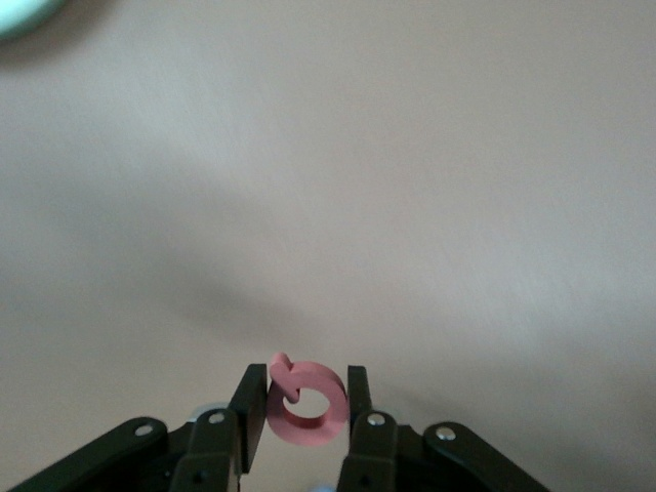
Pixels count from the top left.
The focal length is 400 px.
50 millimetres — is the spot at pixel <160, 456> closer than that to the camera?
1. No
2. Yes
1.
Find the distance between the spot at pixel <363, 88> and the camera.
1. 261 millimetres
2. 119 millimetres
3. 80 millimetres
4. 176 millimetres
1.
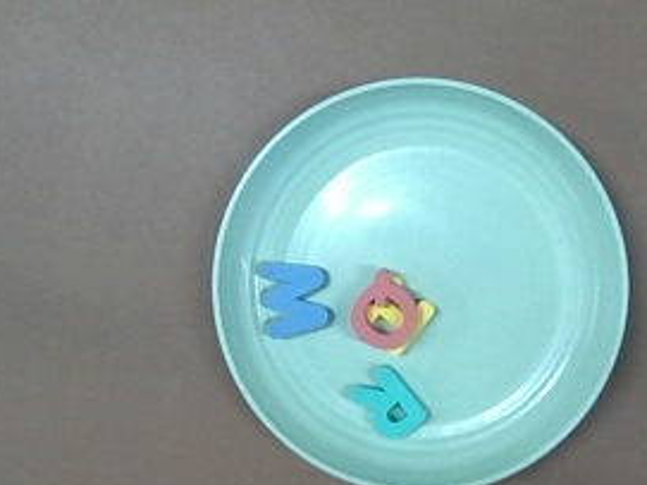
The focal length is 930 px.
200 millimetres — is the spot at pixel <82, 457> closer than that to the camera?
1. Yes
2. No
2.
Find the distance between the spot at pixel <645, 134> and the camera.
1. 210 millimetres
2. 445 millimetres
2.
